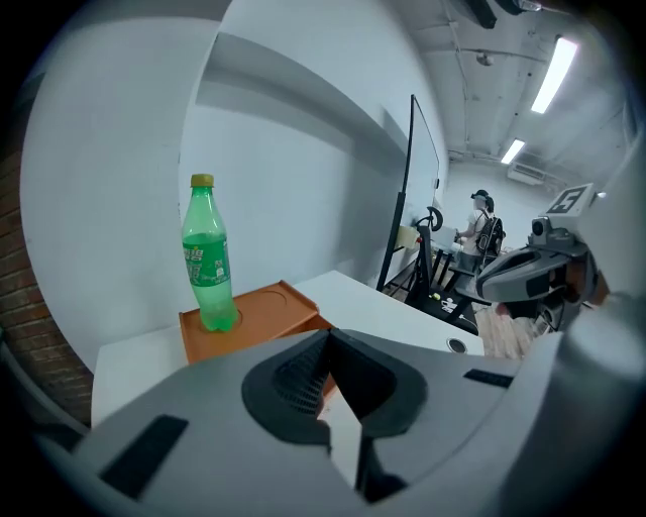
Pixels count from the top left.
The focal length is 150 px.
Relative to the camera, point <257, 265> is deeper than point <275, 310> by 11.8 inches.
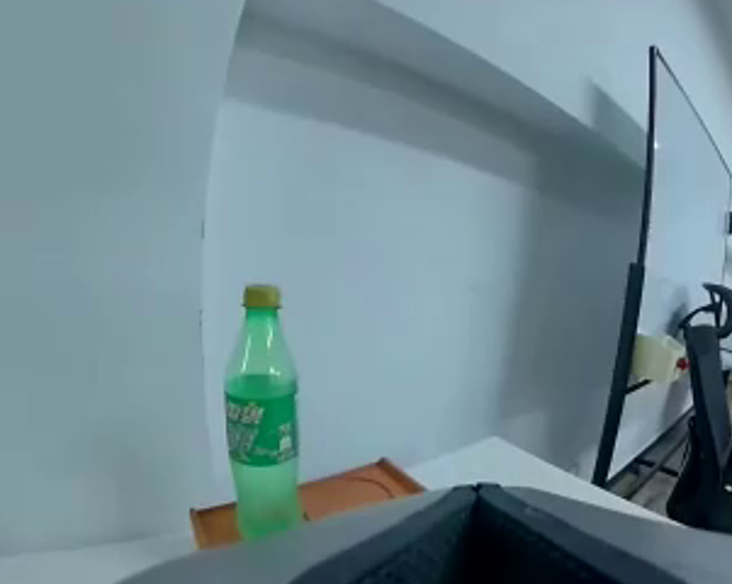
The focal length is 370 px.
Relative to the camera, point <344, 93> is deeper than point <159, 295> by 9.9 inches.
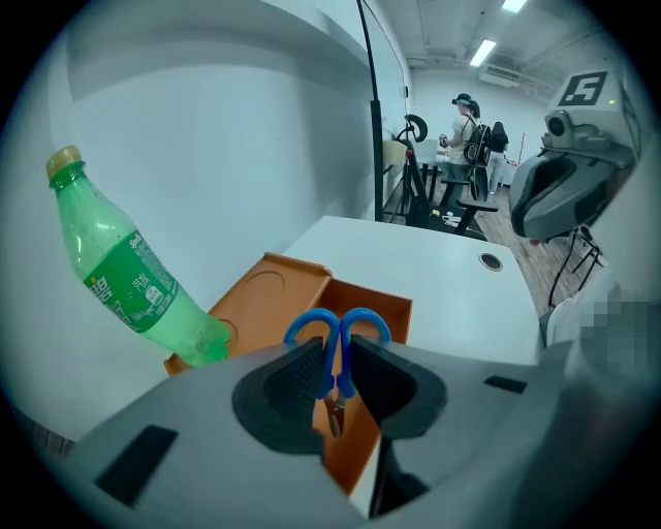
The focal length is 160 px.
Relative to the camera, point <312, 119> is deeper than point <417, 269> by 10.7 inches.
